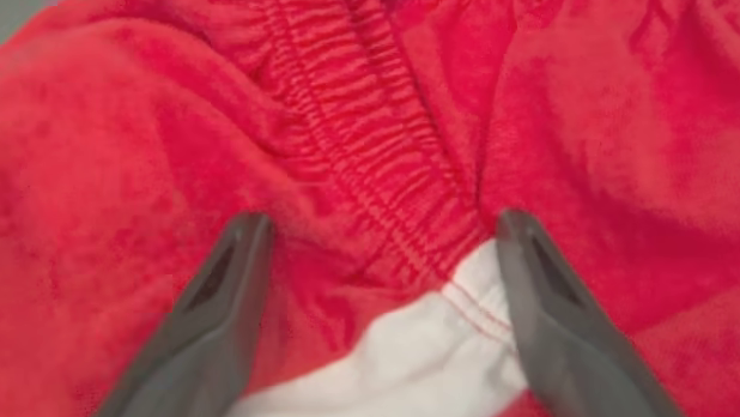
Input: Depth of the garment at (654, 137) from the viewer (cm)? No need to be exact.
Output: 9 cm
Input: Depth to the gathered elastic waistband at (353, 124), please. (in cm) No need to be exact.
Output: 11 cm
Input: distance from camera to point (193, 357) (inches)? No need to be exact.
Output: 3 in
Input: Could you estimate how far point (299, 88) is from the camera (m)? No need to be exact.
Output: 0.11 m
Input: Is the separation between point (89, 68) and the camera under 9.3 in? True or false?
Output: true
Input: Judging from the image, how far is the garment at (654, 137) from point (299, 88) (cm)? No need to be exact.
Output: 6 cm
